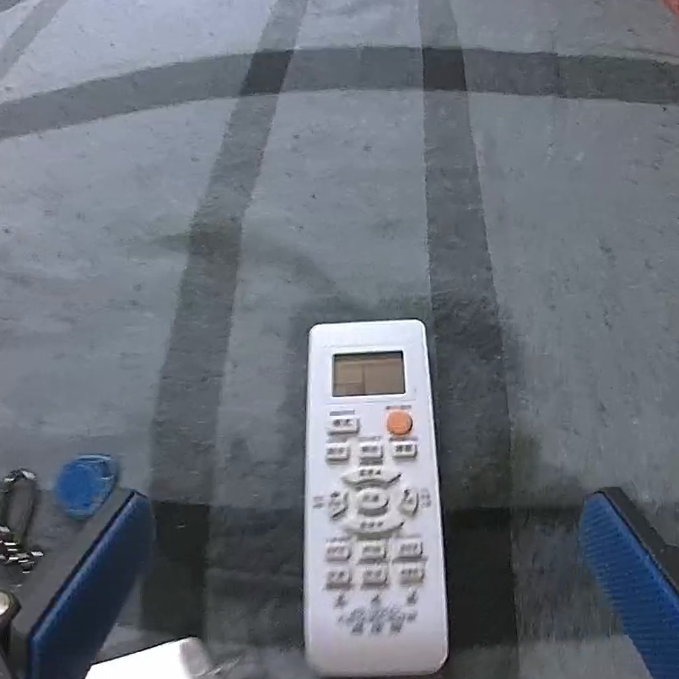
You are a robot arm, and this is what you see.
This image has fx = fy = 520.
The white remote control @ (373,502) measures 1.9 in across.
